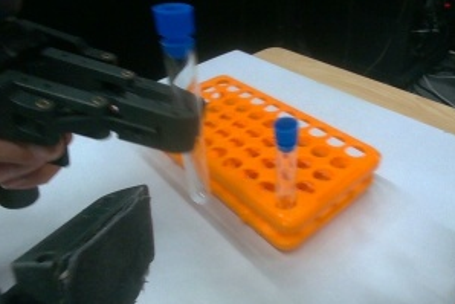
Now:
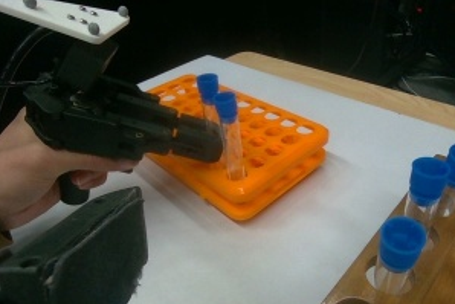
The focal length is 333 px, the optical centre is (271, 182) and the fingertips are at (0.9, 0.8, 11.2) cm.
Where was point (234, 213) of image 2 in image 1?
[278, 241]
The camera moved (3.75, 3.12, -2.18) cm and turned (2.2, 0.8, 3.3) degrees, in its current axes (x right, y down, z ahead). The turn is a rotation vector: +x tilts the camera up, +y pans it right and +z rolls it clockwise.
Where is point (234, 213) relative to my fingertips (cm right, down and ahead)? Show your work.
Same point in image 1: (278, 241)
Lens distortion: small
Without the rotation = (278, 241) rotated by (-2.2, -0.8, -3.3) degrees = (277, 254)
Shift in x = 277 − 234 = 43 px
Pixels from centre = 277 − 271 = 6 px
Depth = (focal length × move right − pixels from centre × move ahead) ÷ shift = (333 × 3.75 − 6 × (-2.18)) ÷ 43 = (1248.75 − (-13.08)) ÷ 43 = 1261.83 ÷ 43 = 29.3 cm
Right of the camera = (x − centre x) × depth ÷ focal length = (234 − 271) × 29.3 ÷ 333 = -3.3 cm
Down from the camera = (y − centre y) × depth ÷ focal length = (213 − 182) × 29.3 ÷ 333 = 2.7 cm
From the fingertips = (right, down, depth) − fingertips = (-3.3, 2.7, 29.3) − (0.9, 0.8, 11.2) = (-4.2, 1.9, 18.1) cm
Between the fingers? no
